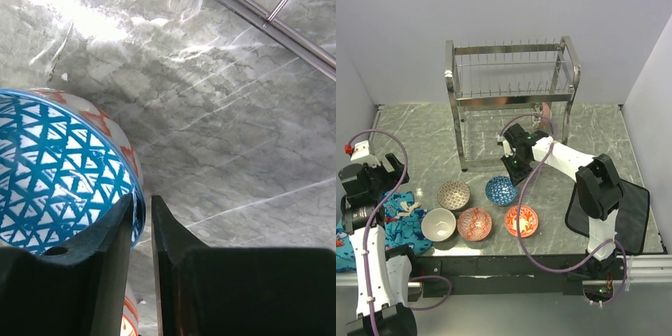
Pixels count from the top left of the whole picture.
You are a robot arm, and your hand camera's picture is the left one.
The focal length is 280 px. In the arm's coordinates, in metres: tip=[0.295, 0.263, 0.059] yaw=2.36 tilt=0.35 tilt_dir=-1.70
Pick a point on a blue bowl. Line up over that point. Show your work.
Blue bowl: pixel (27, 169)
Going straight down, the gripper lands at: (158, 156)
Offset right in the image ≈ -0.083 m
Offset up in the image ≈ -0.003 m
Image right, in the arm's axes = (cos(yaw), sin(yaw)) = (cos(2.36), sin(2.36)) = (-0.710, 0.704)
Image up, in the arm's axes = (-sin(yaw), cos(yaw)) = (-0.704, -0.710)
Move = offset right × image right + offset up × image up = -0.083 × (-0.710, 0.704) + (-0.003) × (-0.704, -0.710) = (0.061, -0.056) m
Target = tip + move = (0.295, 0.263) + (0.061, -0.056) = (0.356, 0.207) m
Length of the move = √(0.061² + (-0.056)²) = 0.083 m
Lined up to begin with (within 0.02 m)? 0.083 ≥ 0.02, so no
